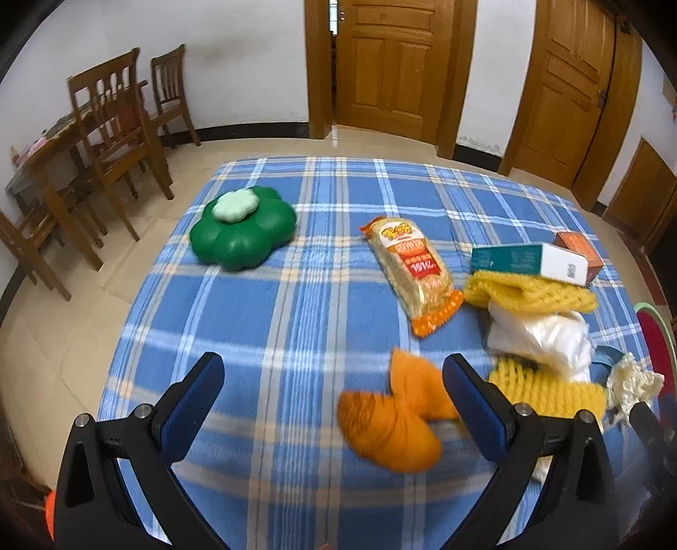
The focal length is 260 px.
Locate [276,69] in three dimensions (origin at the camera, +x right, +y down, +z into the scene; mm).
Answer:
(-384, -1365, 1249)

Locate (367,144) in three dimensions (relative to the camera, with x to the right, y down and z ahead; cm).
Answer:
(21.3, -90.8, 157.1)

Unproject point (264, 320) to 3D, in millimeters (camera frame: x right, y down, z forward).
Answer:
(-49, 28, 173)

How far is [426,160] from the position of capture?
1460mm

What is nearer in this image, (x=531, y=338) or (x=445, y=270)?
(x=531, y=338)

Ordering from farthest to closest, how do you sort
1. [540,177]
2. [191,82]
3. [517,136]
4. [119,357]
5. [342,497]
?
[540,177], [191,82], [517,136], [119,357], [342,497]

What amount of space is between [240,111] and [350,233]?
192.1cm

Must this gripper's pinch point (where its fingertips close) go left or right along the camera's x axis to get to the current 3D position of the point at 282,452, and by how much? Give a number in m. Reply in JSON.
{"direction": "left", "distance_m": 0.029}

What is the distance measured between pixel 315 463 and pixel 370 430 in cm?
4.1

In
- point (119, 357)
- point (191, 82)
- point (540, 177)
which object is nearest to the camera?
point (119, 357)

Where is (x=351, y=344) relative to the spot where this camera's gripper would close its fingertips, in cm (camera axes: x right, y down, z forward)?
(1.0, 0.6, 3.2)

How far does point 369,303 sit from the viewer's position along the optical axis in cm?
18.1

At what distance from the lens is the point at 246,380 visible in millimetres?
147

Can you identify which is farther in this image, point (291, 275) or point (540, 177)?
point (540, 177)

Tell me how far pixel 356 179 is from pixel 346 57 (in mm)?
1803

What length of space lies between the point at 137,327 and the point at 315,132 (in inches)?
70.29

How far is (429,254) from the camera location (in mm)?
182

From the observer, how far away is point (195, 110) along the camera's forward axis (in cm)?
153.1

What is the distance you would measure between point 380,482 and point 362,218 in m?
0.21

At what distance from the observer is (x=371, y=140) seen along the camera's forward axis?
1.61m

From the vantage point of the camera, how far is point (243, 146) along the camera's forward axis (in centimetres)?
162.6

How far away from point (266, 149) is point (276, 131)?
0.21m

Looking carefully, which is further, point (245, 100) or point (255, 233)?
point (245, 100)

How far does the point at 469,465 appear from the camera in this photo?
0.11 metres

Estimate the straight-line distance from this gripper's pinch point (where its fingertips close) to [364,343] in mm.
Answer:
38

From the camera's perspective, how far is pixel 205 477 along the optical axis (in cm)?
10.6

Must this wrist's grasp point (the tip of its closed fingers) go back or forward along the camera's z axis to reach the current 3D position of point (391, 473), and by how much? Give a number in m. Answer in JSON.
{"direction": "back", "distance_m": 0.018}
